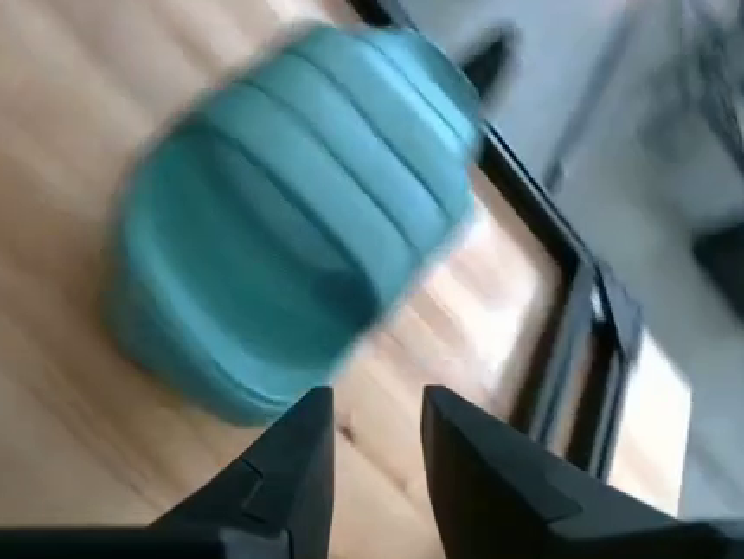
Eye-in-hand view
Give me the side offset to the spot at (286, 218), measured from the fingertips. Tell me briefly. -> Estimate: 2.6 cm left.
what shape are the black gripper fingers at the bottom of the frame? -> tapered wedges
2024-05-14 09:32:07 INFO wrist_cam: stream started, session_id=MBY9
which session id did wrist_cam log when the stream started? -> The logged session id is MBY9.
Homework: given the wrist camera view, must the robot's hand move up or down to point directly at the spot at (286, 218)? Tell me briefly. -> Up, as the camera sees it.
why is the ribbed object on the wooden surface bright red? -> It isn't red, the ribbed object is teal.
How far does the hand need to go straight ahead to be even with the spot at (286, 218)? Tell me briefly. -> Roughly 8.6 cm.
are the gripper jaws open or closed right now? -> open, with a gap between them
